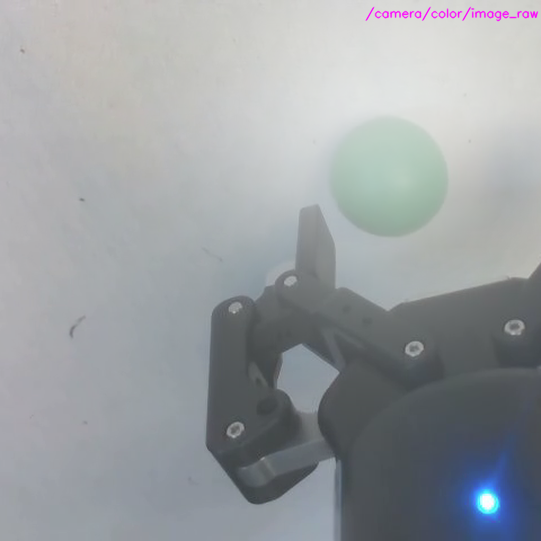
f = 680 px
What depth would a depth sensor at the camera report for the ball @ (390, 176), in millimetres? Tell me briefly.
Along the camera's viewing axis, the ball @ (390, 176) is 236 mm out.

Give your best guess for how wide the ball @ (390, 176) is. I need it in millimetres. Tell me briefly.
To fit around the ball @ (390, 176), the fingers should spread 43 mm.

